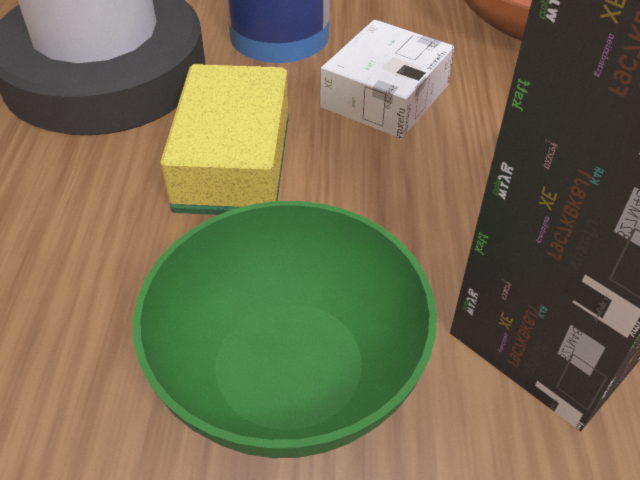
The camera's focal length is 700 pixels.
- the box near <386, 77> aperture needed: 70 millimetres
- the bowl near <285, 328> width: 116 millimetres
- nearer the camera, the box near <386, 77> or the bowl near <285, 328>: the bowl
